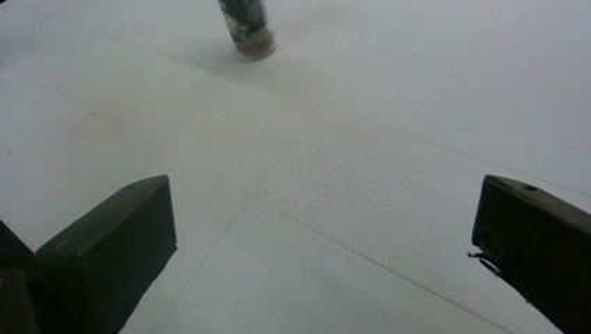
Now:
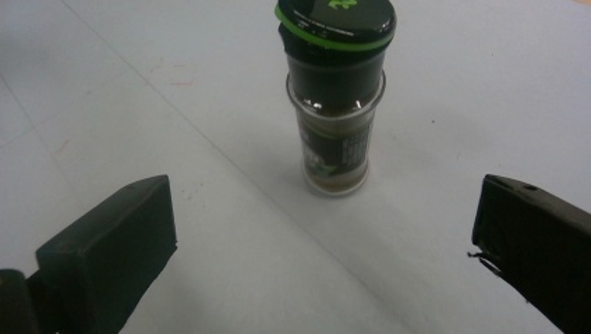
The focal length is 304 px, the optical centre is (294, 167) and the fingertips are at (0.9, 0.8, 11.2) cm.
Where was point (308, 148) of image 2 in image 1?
[228, 16]
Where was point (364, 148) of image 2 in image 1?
[260, 9]
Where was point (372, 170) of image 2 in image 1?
[279, 41]
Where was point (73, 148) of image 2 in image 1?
[70, 84]
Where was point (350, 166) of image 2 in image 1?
[256, 24]
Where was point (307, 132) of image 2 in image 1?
[223, 1]
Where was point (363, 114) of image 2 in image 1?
out of view
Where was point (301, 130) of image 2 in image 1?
[220, 3]
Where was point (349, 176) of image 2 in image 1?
[259, 35]
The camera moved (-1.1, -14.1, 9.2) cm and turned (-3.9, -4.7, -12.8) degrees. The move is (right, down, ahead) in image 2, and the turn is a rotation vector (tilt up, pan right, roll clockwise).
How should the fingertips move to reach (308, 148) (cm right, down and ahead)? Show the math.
Same point in image 1: (228, 16)
Lens distortion: small
Corrected for the turn = (228, 16) rotated by (3.9, 4.7, 12.8) degrees = (290, -17)
Shift in y = -17 - 148 = -165 px
Pixels from centre = -17 - 167 = -184 px
Depth = (focal length × move down - pixels from centre × move ahead) / shift = (304 × (-14.1) - (-184) × 9.2) / (-165) = (-4286.4 - (-1692.8)) / (-165) = -2593.6 / (-165) = 15.7 cm
Right of the camera = (x - centre x) × depth / focal length = (308 - 294) × 15.7 / 304 = 0.7 cm
Down from the camera = (y - centre y) × depth / focal length = (148 - 167) × 15.7 / 304 = -1.0 cm
Offset = (right, down, depth) - fingertips = (0.7, -1.0, 15.7) - (0.9, 0.8, 11.2) = (-0.2, -1.8, 4.5) cm
Between the fingers? no
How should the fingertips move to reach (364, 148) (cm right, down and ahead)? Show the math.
Same point in image 1: (260, 9)
Lens distortion: small
Corrected for the turn = (260, 9) rotated by (3.9, 4.7, 12.8) degrees = (324, -19)
Shift in y = -19 - 148 = -167 px
Pixels from centre = -19 - 167 = -186 px
Depth = (focal length × move down - pixels from centre × move ahead) / shift = (304 × (-14.1) - (-186) × 9.2) / (-167) = (-4286.4 - (-1711.2)) / (-167) = -2575.2 / (-167) = 15.4 cm
Right of the camera = (x - centre x) × depth / focal length = (364 - 294) × 15.4 / 304 = 3.5 cm
Down from the camera = (y - centre y) × depth / focal length = (148 - 167) × 15.4 / 304 = -1.0 cm
Offset = (right, down, depth) - fingertips = (3.5, -1.0, 15.4) - (0.9, 0.8, 11.2) = (2.6, -1.8, 4.2) cm
Between the fingers? no
